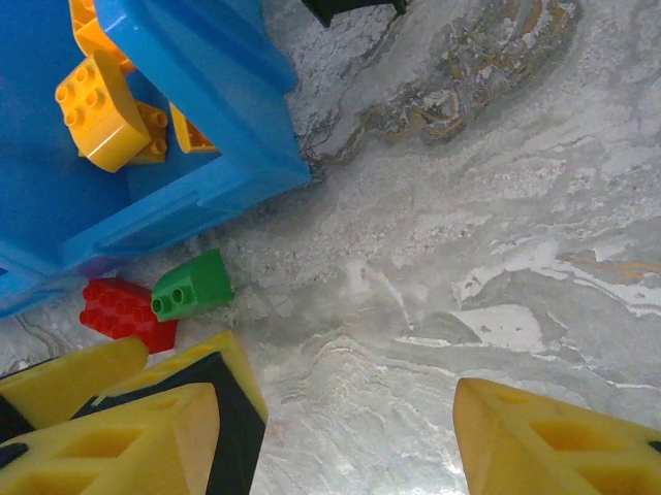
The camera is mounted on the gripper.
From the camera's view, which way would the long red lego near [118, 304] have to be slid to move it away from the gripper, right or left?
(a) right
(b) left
b
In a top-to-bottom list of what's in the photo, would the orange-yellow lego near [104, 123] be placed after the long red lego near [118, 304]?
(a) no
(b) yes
a
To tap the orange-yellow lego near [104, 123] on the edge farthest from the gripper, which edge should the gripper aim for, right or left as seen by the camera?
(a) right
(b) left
b
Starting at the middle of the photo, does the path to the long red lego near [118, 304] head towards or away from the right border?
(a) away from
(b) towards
a
